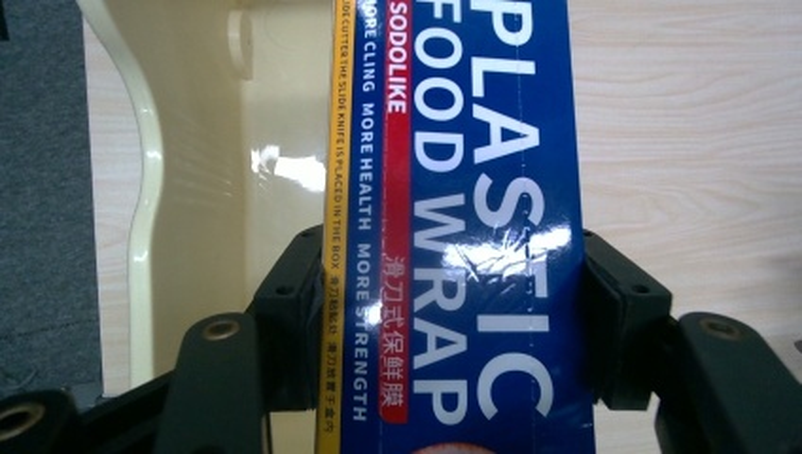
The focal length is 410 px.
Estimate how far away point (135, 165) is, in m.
0.333
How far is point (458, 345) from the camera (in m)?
0.081
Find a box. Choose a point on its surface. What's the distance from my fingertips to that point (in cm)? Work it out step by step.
Where the fingertips would meet: pixel (436, 254), depth ≈ 11.4 cm
Box: pixel (453, 345), depth ≈ 8.1 cm
Forward = object depth - fingertip depth = 8.1 - 11.4 = -3.3 cm
Right of the fingertips ≈ 0.1 cm
Down from the fingertips ≈ 1.6 cm
Distance = √(forward² + right² + down²) = √((-3.3)² + 0.1² + 1.6²) = 3.7 cm
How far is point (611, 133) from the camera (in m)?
0.390
